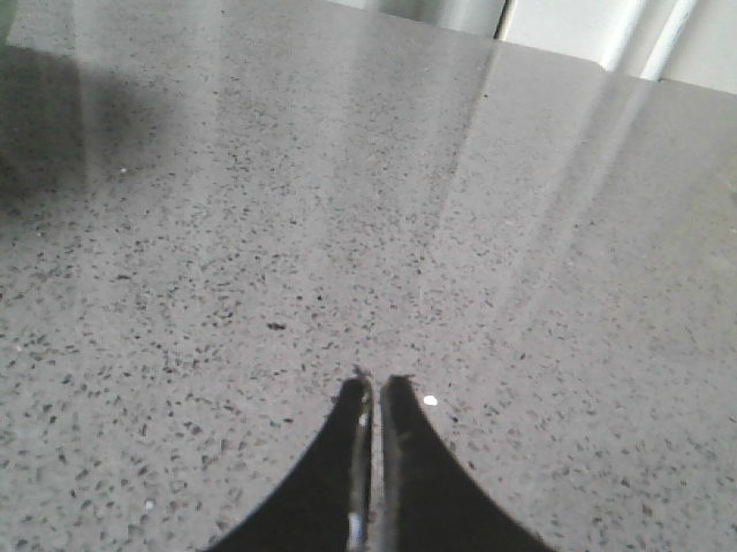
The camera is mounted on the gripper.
- the surface at [90, 228] → the surface at [629, 339] length: 21.2 centimeters
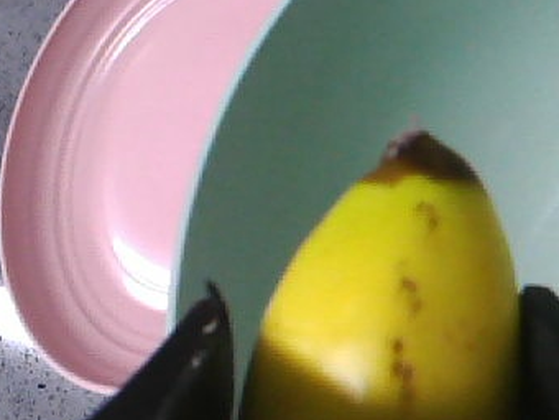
- the surface at [32, 414] → the surface at [104, 7] length: 18.5 centimeters
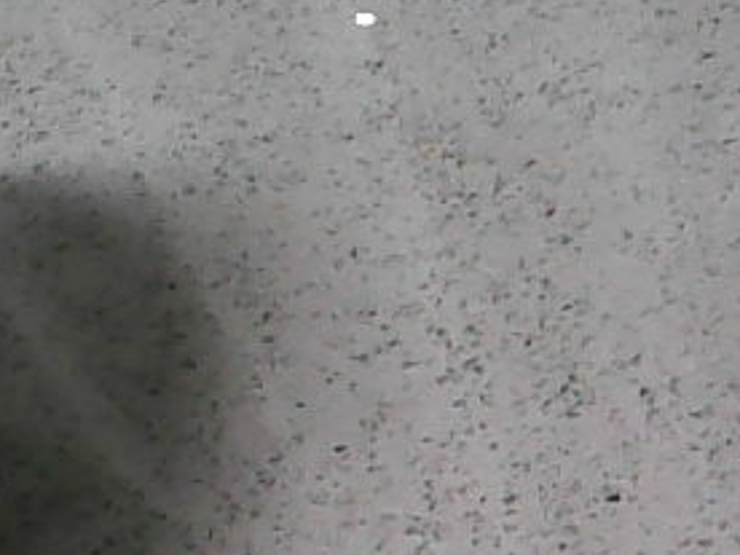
- the surface at [722, 30] → the surface at [623, 269] length: 8.6 centimeters
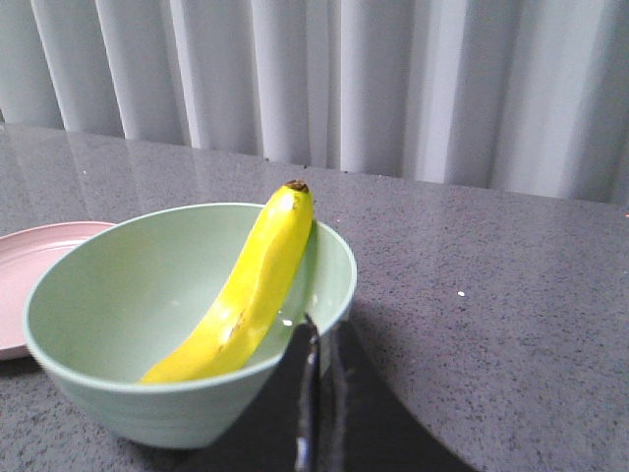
- the surface at [179, 210] → the surface at [377, 186] length: 34.1 centimeters
